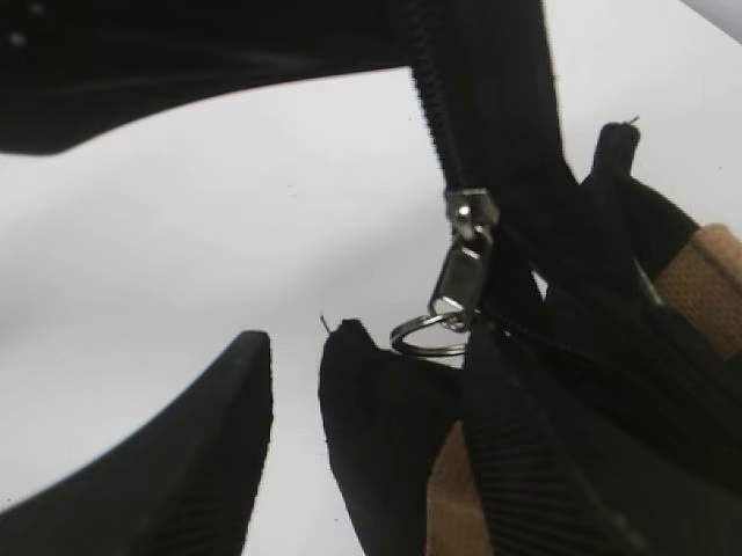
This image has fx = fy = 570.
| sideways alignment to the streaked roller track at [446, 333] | No streaked roller track in this image |
